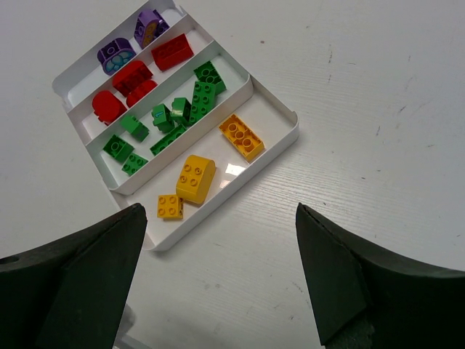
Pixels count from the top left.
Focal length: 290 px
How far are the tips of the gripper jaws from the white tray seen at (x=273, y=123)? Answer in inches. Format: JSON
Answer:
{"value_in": 11.4}
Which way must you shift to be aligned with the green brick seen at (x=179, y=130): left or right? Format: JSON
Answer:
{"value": "left"}
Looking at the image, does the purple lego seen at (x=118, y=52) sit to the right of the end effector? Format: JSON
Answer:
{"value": false}
